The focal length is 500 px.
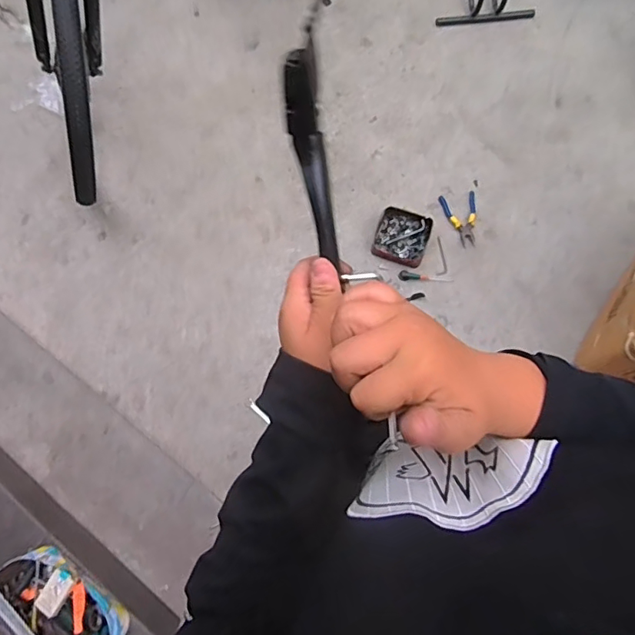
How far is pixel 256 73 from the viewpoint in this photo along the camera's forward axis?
167.7 centimetres

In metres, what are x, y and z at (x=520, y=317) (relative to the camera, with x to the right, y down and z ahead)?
(0.560, 0.001, 1.388)

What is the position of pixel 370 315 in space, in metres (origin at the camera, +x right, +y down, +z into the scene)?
(0.031, -0.001, 0.297)

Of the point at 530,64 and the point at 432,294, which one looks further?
the point at 530,64

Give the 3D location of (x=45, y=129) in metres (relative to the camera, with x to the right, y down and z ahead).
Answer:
(-0.913, -0.631, 1.685)

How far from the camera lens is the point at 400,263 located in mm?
1481

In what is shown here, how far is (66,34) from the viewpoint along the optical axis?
1057 mm

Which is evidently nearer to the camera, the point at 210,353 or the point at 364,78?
the point at 210,353

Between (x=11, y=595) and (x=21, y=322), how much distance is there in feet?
2.412

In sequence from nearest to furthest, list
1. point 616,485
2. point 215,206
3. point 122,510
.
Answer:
point 616,485, point 122,510, point 215,206

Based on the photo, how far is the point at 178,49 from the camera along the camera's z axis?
1.773 metres

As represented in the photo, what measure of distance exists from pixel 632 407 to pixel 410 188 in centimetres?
134.0

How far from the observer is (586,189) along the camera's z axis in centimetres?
150.3

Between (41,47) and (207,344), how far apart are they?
0.870 m

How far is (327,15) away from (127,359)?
1385 millimetres

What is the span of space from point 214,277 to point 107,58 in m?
0.942

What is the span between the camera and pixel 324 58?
5.888 ft

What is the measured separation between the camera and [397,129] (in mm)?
1675

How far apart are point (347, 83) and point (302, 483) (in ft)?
5.629

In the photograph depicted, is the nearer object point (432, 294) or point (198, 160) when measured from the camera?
point (432, 294)

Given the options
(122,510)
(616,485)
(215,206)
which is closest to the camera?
(616,485)

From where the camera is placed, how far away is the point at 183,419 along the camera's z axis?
1346mm

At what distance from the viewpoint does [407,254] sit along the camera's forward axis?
4.852ft
